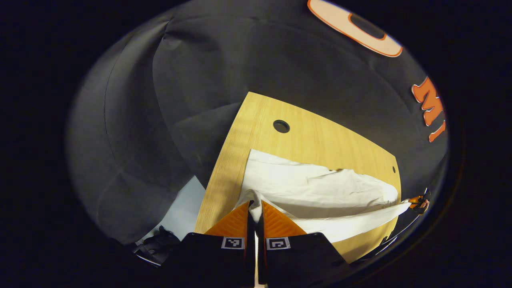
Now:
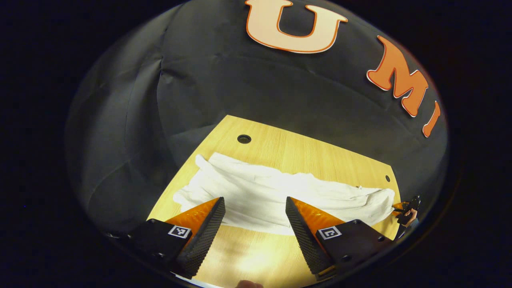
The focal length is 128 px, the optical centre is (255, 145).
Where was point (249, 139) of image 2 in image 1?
[286, 126]
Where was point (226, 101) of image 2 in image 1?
[256, 77]
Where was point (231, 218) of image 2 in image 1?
hidden
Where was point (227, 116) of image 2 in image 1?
[250, 93]
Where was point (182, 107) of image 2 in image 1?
[192, 82]
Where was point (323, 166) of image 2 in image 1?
[354, 158]
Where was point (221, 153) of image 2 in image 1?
[260, 149]
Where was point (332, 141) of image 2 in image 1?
[357, 131]
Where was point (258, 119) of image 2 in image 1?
[291, 100]
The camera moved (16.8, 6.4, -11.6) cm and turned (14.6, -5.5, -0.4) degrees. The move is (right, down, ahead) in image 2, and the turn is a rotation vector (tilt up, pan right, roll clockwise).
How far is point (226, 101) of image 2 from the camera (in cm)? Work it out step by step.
In image 1: (256, 77)
Lens distortion: too large to triangulate
Estimated depth: about 53.7 cm
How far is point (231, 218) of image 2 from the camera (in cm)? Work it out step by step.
In image 1: hidden, so can't triangulate
Estimated depth: about 26.5 cm
